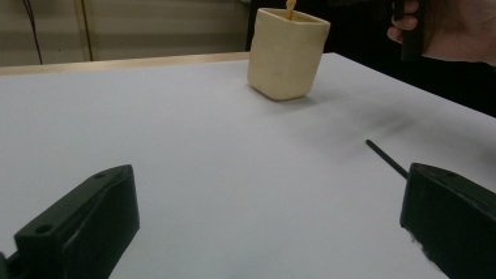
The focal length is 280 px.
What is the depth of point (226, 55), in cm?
62.5
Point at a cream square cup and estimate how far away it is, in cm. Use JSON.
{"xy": [289, 42], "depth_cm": 35.9}
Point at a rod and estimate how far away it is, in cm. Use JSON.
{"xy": [397, 167], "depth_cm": 31.4}
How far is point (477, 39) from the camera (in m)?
0.331
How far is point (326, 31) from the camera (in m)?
0.384
